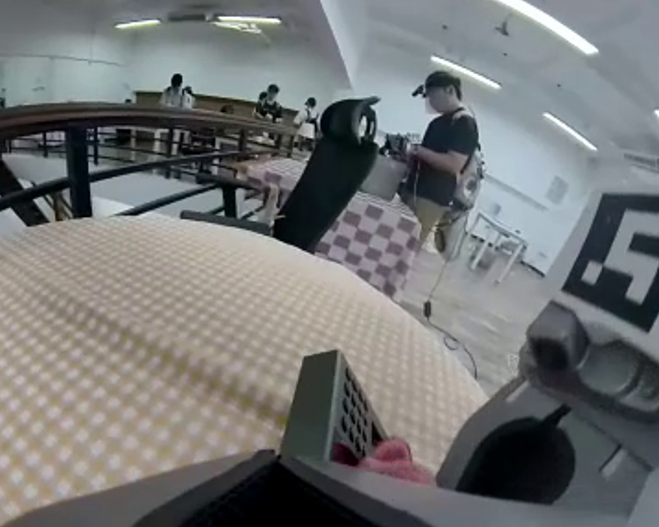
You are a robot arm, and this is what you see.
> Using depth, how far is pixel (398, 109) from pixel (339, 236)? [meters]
5.861 m
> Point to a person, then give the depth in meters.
(444, 164), 1.639 m
